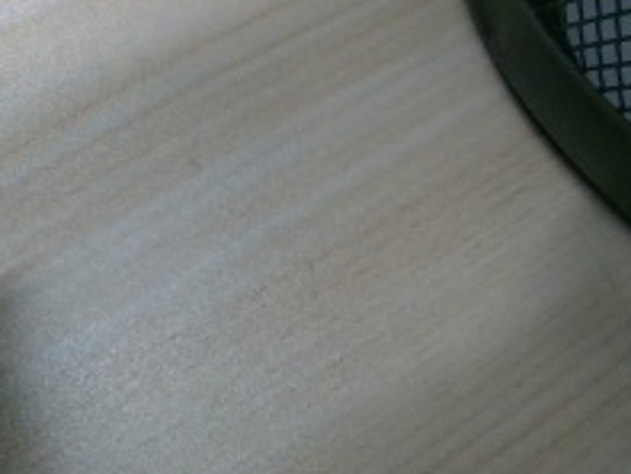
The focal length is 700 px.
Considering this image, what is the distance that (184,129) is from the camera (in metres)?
0.133

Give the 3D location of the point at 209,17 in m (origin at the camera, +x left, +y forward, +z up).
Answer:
(0.023, 0.143, 0.046)

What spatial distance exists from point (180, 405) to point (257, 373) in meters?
0.014

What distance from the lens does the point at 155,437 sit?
0.115 meters

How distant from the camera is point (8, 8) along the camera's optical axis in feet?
0.451

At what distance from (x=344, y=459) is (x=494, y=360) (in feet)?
0.104

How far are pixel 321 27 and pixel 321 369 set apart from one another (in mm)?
71

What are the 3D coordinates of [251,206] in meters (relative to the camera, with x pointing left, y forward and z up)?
(0.012, 0.130, 0.006)

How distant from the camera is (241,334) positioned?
4.81 inches

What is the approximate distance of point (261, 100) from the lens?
0.138 m

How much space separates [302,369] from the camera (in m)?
0.122

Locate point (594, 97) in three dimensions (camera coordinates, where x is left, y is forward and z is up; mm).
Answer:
(-49, 126, 25)

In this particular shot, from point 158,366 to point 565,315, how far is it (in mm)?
73

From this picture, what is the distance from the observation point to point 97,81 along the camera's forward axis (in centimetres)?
13.4

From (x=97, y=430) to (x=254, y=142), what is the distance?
5.9 cm

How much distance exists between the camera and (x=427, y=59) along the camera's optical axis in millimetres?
146

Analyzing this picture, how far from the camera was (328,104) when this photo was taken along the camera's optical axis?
0.140 m

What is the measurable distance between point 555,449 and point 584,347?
1.9 centimetres
